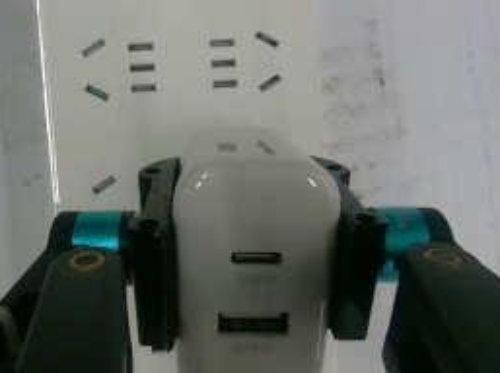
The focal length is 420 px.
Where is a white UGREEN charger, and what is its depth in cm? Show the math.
Position in the image: (255, 210)
Endpoints: (179, 265), (331, 265)
Span in pixels = 331 - 179 = 152 px
Physical span ≈ 3.1 cm
Depth = focal length * physical span / span in pixels = 420 * 3.1 / 152 = 8.6 cm
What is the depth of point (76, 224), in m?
0.087
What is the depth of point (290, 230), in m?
0.084
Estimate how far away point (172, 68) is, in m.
0.131
